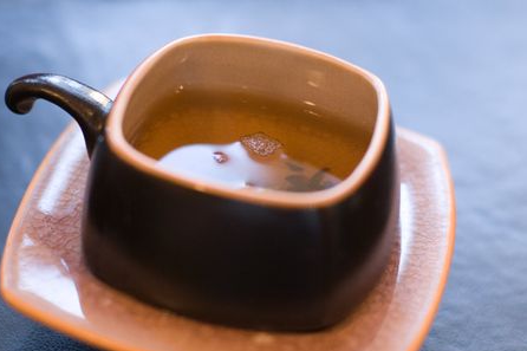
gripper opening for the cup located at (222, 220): 0.082 metres
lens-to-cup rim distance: 0.339 metres
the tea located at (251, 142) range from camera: 0.406 metres
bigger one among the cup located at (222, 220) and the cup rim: the cup
